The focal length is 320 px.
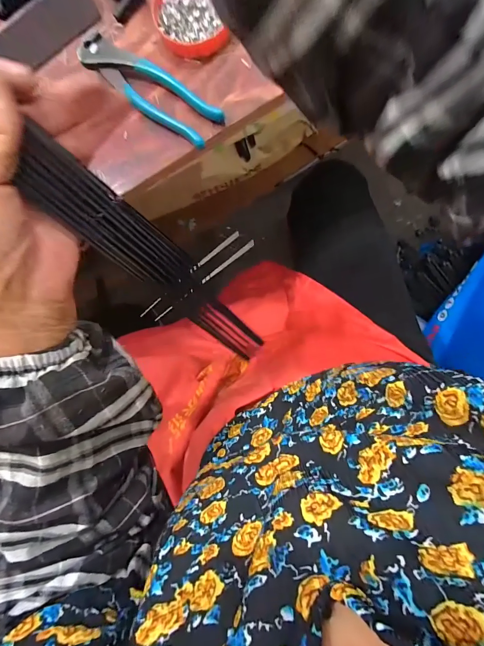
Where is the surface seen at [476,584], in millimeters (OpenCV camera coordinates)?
(83, 93, 115)

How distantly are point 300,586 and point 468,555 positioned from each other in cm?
7.2

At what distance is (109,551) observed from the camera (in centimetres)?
22.2

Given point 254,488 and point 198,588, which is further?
point 254,488

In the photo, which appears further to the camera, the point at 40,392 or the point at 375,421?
the point at 375,421

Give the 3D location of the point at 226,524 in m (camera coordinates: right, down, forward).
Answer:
(-0.009, 0.121, 0.195)

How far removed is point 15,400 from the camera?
0.592 ft

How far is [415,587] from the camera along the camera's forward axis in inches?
4.74

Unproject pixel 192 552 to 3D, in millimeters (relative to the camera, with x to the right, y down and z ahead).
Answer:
(-29, 134, 190)

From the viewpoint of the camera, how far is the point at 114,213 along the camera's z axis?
8.19 inches

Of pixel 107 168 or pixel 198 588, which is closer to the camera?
pixel 198 588

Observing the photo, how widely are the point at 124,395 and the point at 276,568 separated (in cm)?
13.3

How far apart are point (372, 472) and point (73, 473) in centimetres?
18.8

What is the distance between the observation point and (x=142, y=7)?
328 mm

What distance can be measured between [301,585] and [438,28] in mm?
239

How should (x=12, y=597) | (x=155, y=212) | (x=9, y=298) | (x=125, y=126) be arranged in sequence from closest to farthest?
1. (x=9, y=298)
2. (x=12, y=597)
3. (x=125, y=126)
4. (x=155, y=212)

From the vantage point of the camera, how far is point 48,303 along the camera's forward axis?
0.18m

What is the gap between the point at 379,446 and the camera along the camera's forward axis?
0.17 m

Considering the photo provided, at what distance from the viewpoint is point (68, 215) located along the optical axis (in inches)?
7.71

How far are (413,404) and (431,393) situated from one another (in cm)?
1.7

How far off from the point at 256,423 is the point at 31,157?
24.9cm

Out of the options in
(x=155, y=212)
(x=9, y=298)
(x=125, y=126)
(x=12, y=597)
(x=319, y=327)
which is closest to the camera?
(x=9, y=298)

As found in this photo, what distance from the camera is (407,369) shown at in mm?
201
